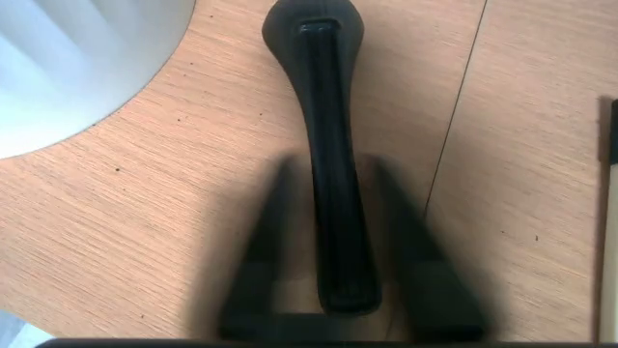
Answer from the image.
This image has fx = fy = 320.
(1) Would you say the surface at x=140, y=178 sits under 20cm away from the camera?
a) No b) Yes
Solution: b)
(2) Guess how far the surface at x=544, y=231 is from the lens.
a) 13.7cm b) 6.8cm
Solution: a)
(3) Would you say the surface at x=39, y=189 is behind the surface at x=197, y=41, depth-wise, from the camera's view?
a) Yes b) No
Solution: b)
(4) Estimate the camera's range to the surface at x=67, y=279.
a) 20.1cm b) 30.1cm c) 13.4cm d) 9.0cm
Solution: c)
